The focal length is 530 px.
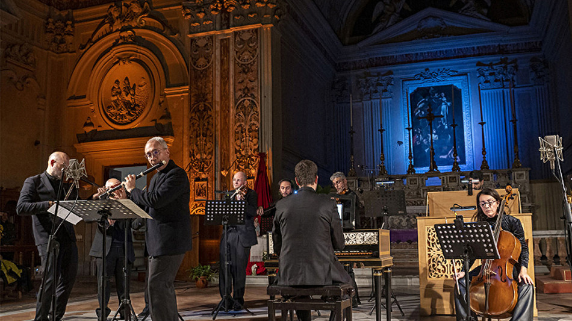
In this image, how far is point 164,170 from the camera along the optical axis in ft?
14.7

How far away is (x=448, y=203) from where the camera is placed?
649 cm

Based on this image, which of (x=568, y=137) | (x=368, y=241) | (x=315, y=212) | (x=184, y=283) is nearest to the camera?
(x=315, y=212)

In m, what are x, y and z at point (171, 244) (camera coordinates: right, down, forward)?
(-0.92, 0.67, 4.28)

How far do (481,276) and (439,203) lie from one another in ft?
6.37

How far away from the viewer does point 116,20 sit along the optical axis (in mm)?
13555

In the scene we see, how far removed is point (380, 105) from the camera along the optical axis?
1548 cm

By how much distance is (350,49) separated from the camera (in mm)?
17281

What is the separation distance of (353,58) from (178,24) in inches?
254

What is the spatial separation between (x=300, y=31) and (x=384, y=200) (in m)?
7.95

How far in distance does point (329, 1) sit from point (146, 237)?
13273 millimetres

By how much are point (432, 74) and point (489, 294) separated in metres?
12.8

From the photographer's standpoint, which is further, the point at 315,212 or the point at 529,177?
the point at 529,177

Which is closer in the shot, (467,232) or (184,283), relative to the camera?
(467,232)

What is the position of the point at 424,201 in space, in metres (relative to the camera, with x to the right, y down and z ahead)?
(3.45, 1.02, 13.34)

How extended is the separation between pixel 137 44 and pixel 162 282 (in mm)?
10259

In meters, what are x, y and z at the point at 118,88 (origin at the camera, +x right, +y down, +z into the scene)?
(-4.23, -1.81, 13.54)

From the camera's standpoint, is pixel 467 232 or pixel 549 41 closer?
pixel 467 232

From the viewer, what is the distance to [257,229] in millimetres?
10680

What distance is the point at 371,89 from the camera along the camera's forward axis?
1702cm

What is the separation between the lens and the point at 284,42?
1294cm

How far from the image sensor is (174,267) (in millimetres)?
4363

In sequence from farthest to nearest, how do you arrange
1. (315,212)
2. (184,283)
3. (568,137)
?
(568,137)
(184,283)
(315,212)
